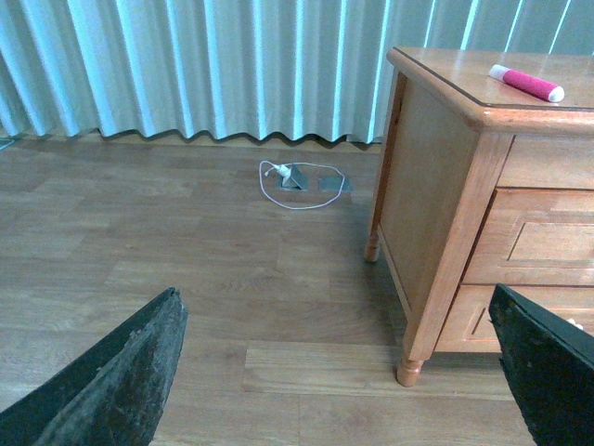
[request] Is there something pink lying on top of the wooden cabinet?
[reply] Yes, there is.
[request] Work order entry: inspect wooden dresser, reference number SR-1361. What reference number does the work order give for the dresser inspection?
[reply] It's SR-1361.
[request] is the floor at pixel (x=139, y=232) nearer to camera compared to the curtain at pixel (x=186, y=65)
Answer yes or no.
[reply] yes
[request] Need depth of the surface at (x=58, y=44) from the camera. Don't use digits.
[reply] one hundred forty-three centimetres
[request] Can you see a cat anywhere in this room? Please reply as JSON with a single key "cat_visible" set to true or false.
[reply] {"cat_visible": false}
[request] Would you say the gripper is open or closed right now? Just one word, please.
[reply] Open
[request] Compare the depth of the surface at (x=302, y=216) and the surface at (x=276, y=375). Which is farther?
[reply] the surface at (x=302, y=216)
